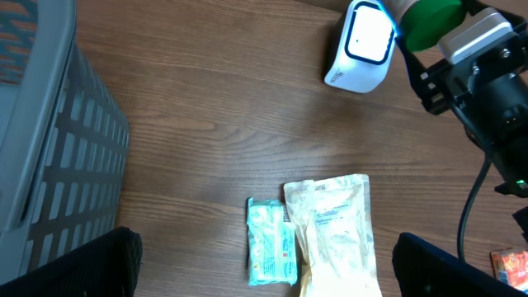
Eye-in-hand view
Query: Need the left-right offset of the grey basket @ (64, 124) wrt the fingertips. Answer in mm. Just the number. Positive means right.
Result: -138
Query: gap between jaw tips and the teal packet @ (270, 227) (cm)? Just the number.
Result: 31.5
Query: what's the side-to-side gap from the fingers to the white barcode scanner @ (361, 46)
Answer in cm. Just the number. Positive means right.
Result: 15.0
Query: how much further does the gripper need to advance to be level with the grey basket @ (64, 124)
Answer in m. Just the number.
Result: 0.101
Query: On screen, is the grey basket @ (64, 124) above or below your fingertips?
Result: above
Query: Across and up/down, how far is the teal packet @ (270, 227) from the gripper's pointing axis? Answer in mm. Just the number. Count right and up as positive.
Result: [7, -208]
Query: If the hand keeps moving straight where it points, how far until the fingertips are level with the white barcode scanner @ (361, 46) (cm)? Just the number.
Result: 37.3
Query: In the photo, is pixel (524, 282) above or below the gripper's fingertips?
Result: below
